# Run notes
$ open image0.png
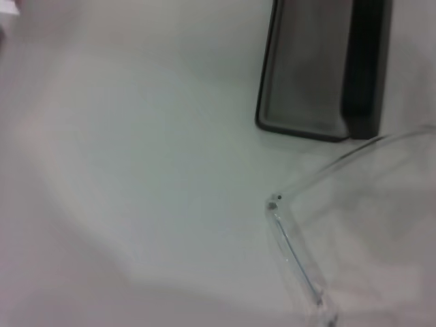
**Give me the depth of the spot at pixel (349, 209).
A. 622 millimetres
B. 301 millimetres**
B

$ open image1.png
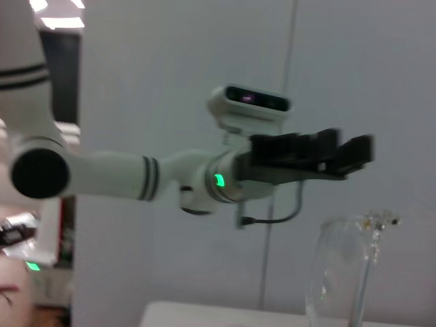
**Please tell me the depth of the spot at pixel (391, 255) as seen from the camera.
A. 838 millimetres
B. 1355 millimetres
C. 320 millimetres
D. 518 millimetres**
A

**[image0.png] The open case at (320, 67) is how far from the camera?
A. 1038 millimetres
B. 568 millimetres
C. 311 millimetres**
C

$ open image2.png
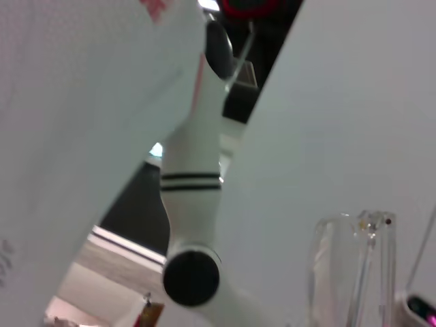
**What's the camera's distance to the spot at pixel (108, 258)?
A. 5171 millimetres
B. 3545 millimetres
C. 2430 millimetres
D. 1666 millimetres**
A

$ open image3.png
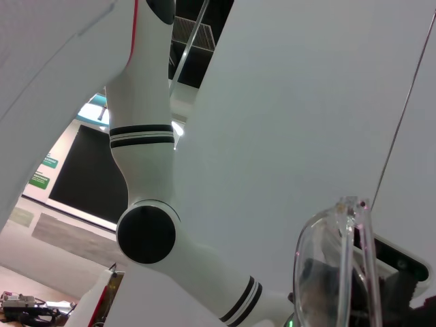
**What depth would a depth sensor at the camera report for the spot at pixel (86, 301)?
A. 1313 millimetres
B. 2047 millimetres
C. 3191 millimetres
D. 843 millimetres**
B

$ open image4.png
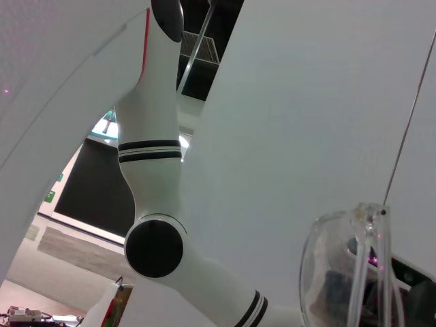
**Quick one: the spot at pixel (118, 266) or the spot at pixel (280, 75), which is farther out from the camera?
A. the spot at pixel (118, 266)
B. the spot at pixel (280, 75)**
A

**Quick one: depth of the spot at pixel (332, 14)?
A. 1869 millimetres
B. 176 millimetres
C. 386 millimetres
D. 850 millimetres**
D

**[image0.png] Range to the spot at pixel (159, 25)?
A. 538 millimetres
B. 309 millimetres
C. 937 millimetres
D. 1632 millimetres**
B

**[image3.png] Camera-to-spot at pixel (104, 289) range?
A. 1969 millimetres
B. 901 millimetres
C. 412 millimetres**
A

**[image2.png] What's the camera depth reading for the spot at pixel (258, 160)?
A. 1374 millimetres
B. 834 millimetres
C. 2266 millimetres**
B

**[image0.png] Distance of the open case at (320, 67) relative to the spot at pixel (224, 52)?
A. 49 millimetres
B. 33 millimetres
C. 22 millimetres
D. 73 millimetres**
D

